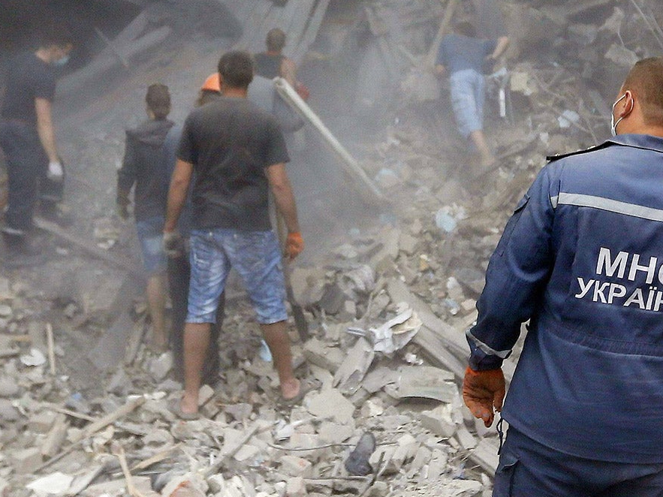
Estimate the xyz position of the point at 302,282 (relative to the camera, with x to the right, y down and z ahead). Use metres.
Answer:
(-0.19, 0.25, 6.23)

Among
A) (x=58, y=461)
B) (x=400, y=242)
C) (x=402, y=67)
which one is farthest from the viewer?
(x=402, y=67)

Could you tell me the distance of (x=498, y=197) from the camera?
6.91 metres

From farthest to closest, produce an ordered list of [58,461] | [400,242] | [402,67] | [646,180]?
[402,67] → [400,242] → [58,461] → [646,180]

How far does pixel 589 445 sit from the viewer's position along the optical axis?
206cm

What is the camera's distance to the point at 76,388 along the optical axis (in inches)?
222

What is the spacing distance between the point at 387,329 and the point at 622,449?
11.5 ft

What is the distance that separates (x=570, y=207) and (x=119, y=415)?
3.76 metres

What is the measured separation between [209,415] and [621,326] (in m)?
3.59

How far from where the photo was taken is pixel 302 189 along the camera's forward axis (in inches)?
290

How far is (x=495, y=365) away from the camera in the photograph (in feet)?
7.57

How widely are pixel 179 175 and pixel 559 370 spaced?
10.7 feet

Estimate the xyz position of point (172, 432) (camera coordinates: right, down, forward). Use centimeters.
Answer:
(-88, 105, 496)

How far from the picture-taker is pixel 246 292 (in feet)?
19.0

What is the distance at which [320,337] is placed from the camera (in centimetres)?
588

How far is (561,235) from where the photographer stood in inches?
81.6

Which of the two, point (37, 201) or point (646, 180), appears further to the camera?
point (37, 201)

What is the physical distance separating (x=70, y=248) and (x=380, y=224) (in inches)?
97.4

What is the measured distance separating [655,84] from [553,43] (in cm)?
638

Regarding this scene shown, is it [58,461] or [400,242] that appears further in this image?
[400,242]

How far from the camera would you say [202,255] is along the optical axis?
503 centimetres

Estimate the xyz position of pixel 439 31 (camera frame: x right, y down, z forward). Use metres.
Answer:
(1.25, -2.49, 9.18)

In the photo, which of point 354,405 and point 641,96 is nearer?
point 641,96
